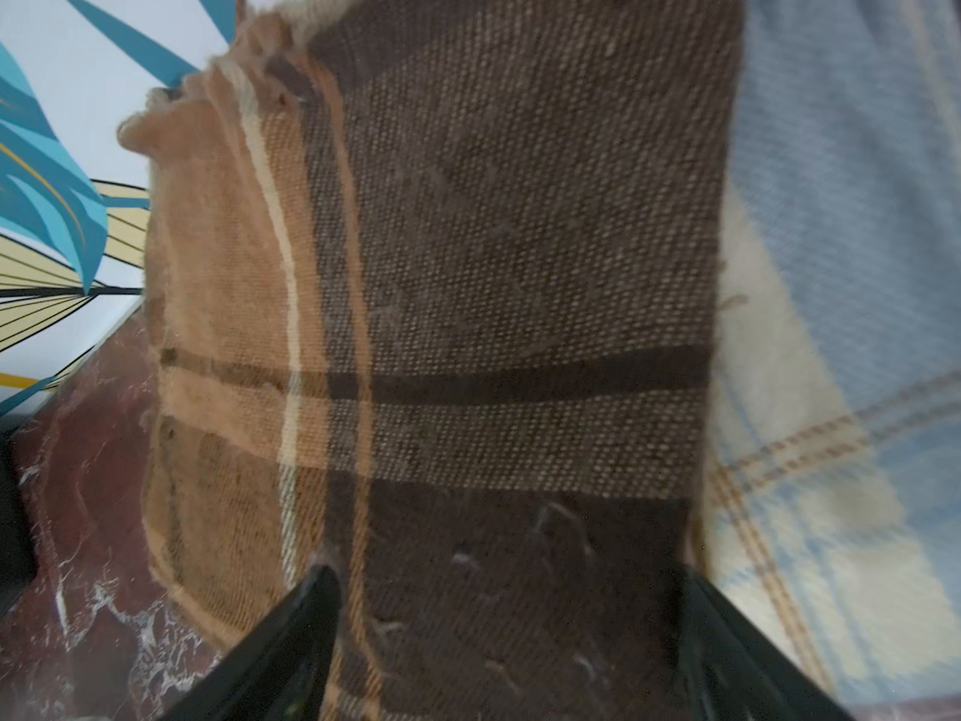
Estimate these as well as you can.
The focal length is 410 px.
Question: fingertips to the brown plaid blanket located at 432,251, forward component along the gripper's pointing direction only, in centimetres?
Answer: About 5.0 centimetres

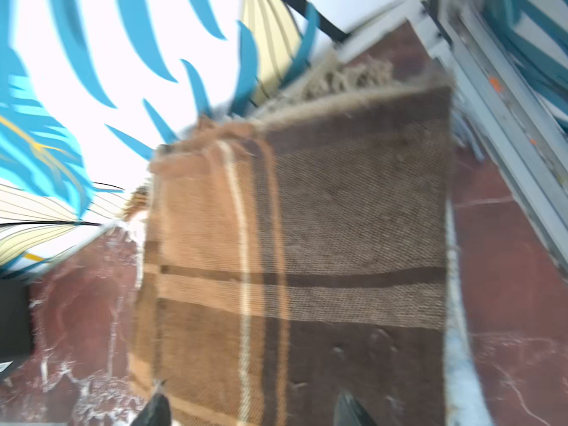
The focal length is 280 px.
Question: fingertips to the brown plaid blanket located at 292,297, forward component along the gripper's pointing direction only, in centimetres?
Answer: About 10.2 centimetres

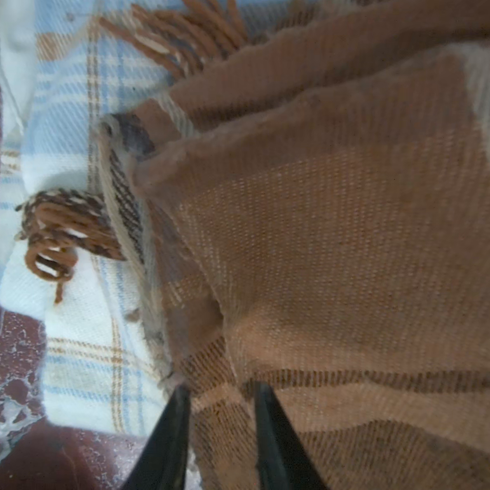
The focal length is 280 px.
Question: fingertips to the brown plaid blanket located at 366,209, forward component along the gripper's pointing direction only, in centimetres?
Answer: About 3.2 centimetres

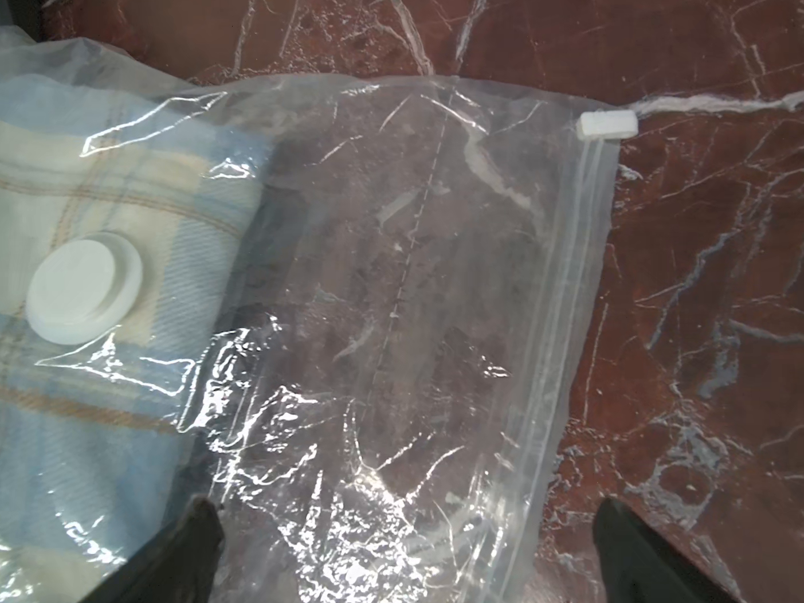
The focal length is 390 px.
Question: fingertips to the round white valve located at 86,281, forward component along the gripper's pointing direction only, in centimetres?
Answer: About 10.3 centimetres

